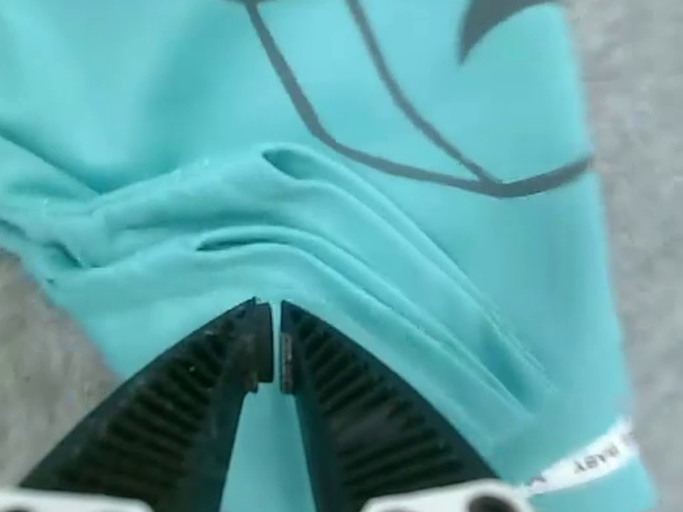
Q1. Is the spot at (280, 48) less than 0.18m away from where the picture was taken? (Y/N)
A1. Y.

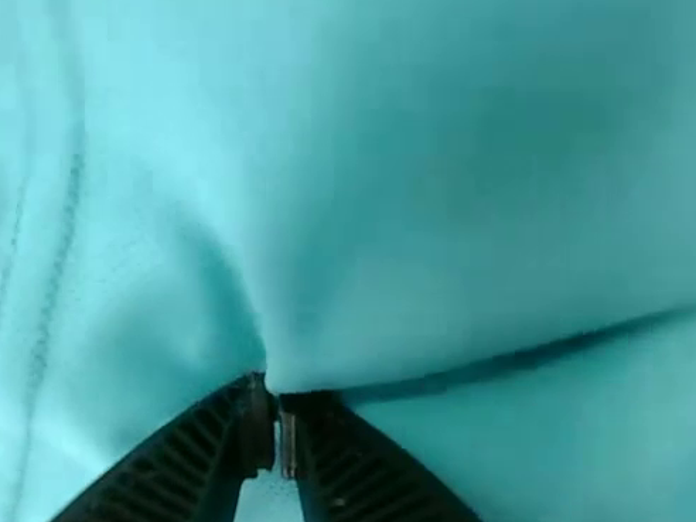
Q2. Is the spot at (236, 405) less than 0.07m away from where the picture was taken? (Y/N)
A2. N.

